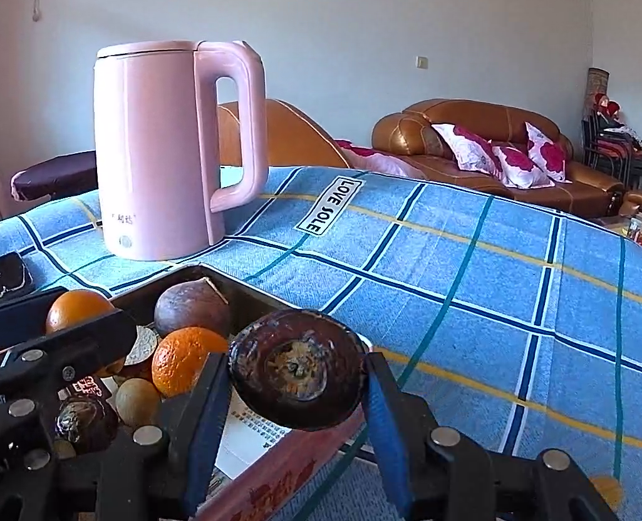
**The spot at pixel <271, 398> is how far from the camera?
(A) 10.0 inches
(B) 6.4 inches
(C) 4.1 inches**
C

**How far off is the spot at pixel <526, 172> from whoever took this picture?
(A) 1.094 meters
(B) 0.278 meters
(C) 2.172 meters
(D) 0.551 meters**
C

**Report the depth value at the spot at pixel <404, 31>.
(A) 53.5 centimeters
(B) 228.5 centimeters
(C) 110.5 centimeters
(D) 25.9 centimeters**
B

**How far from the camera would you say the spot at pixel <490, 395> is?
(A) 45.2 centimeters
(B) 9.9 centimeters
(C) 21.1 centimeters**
C

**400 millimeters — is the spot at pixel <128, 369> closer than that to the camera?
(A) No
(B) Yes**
B

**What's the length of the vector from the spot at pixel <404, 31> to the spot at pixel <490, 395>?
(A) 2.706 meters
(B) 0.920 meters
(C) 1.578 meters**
A

